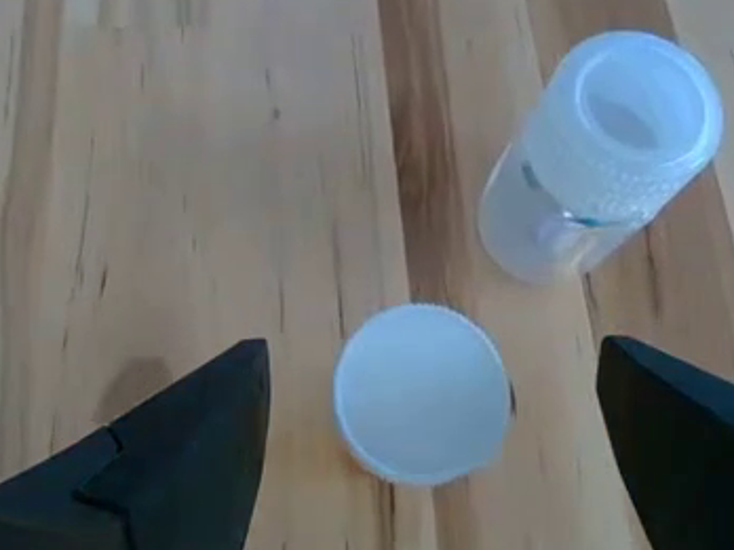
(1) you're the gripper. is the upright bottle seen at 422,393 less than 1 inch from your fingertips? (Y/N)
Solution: Y
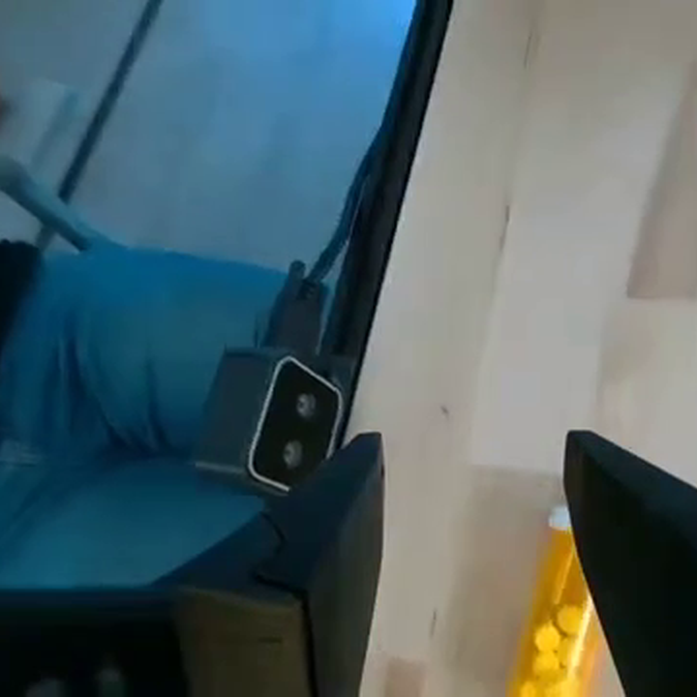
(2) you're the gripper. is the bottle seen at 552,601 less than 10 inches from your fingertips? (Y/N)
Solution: Y
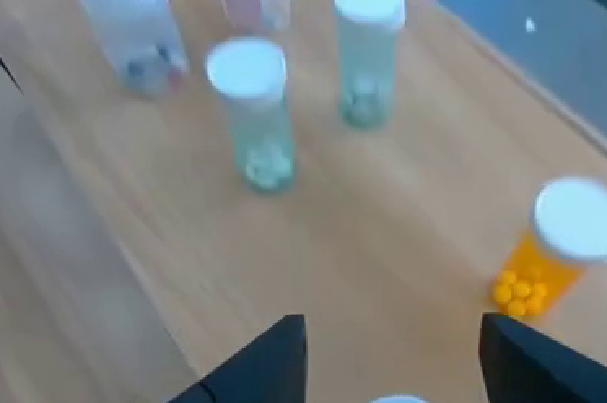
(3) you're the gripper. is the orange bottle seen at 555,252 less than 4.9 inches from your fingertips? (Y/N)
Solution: Y
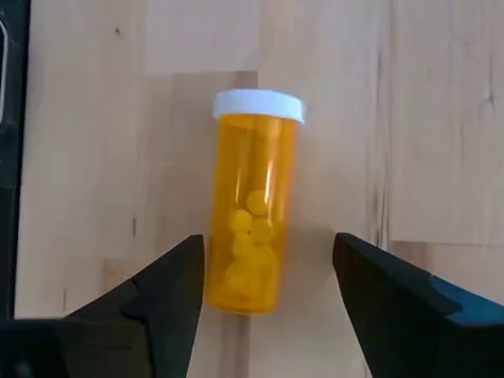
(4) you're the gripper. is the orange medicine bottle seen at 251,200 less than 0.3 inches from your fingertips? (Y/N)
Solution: N
